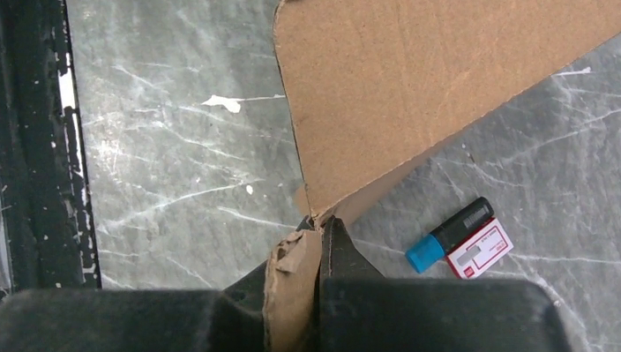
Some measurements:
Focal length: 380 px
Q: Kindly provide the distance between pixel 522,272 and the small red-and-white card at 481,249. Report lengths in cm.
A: 7.0
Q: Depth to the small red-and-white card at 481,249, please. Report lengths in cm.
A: 38.0
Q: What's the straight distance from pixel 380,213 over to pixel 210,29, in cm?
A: 24.0
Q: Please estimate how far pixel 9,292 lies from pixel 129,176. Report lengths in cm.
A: 12.8
